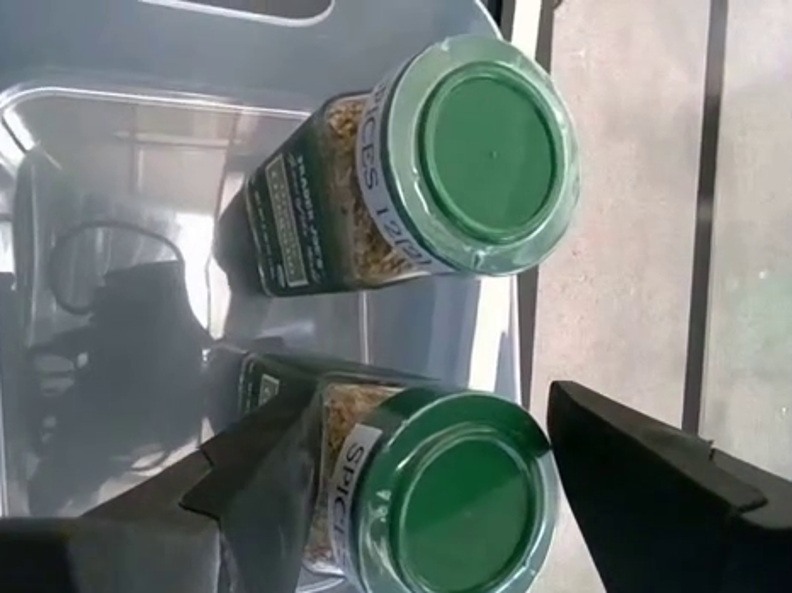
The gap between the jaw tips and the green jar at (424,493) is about 2.3 centimeters.
